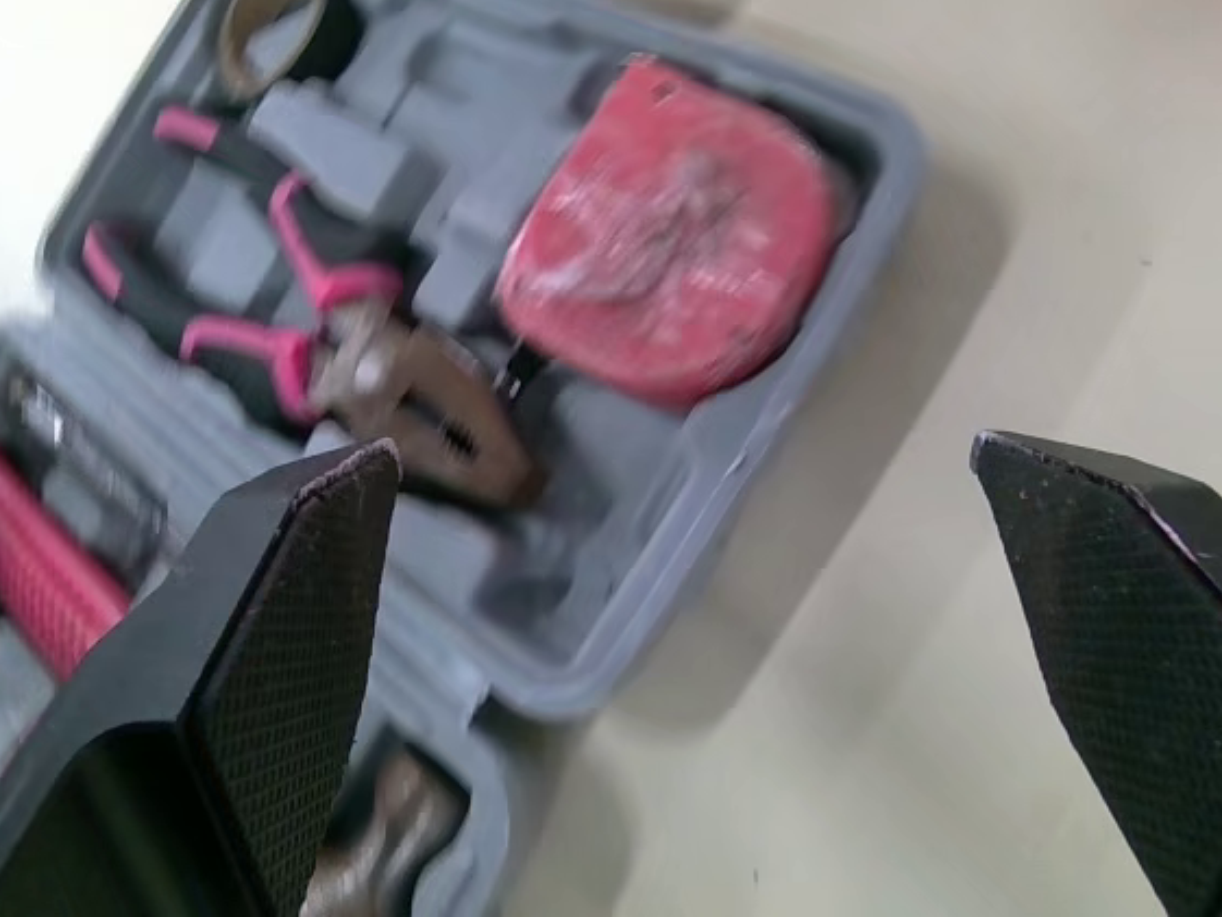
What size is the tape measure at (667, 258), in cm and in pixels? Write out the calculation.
Physical span ≈ 5.3 cm
Endpoints: (603, 382), (749, 103)
Apparent span = sqrt((749 - 603)^2 + (382 - 103)^2) = 315 px
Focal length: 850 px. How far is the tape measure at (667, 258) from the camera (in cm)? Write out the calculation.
Depth = focal length * physical span / apparent span = 850 * 5.3 / 315 = 14.3 cm
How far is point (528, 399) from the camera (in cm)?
16.6
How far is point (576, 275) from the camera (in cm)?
14.9
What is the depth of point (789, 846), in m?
0.13
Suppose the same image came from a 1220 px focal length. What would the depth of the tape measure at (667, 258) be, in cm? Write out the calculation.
Depth = focal length * physical span / apparent span = 1220 * 5.3 / 315 = 20.5 cm
